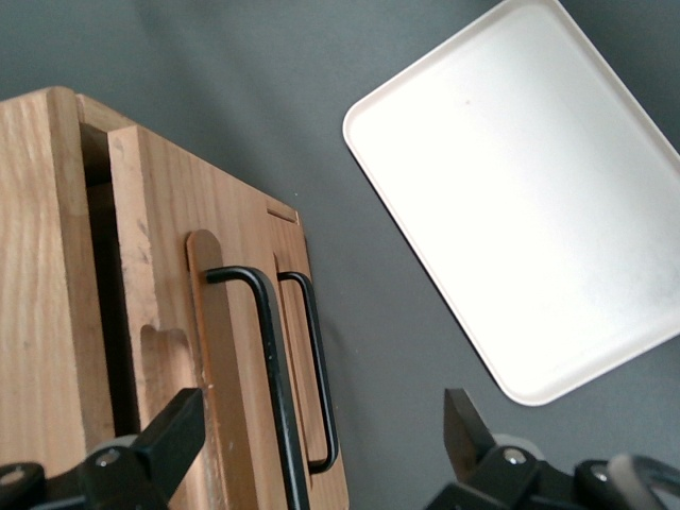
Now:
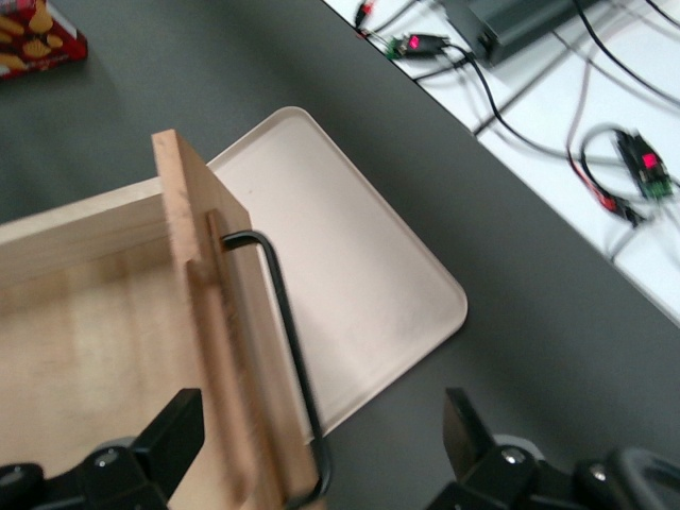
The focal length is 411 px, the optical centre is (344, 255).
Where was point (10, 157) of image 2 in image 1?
[167, 42]
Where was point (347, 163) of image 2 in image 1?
[603, 73]
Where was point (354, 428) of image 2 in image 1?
[583, 397]
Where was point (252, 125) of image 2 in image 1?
[472, 14]
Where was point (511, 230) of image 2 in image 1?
out of view
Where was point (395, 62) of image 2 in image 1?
out of view
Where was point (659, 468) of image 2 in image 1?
on the gripper
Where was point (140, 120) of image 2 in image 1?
[324, 0]
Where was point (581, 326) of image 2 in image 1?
out of view
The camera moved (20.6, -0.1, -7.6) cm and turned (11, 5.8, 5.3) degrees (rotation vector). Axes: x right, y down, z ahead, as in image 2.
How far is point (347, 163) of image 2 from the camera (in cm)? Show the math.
Match in image 1: (603, 73)
Lens distortion: small
With the camera's turn undone = (603, 73) rotated by (-11, -5.8, -5.3) degrees = (522, 149)
Disparity in x = 522 - 347 = 175 px
Pixels from centre = 522 - 344 = 178 px
Depth = (focal length * move right - pixels from centre * move ahead) / disparity = (411 * 20.6 - 178 * (-7.6)) / 175 = (8466.6 - (-1352.8)) / 175 = 9819.4 / 175 = 56.1 cm
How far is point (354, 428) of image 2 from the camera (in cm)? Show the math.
Match in image 1: (583, 397)
Lens distortion: small
With the camera's turn undone = (583, 397) rotated by (-11, -5.8, -5.3) degrees = (563, 459)
Disparity in x = 563 - 354 = 209 px
Pixels from centre = 563 - 344 = 219 px
Depth = (focal length * move right - pixels from centre * move ahead) / disparity = (411 * 20.6 - 219 * (-7.6)) / 209 = (8466.6 - (-1664.4)) / 209 = 10131 / 209 = 48.5 cm
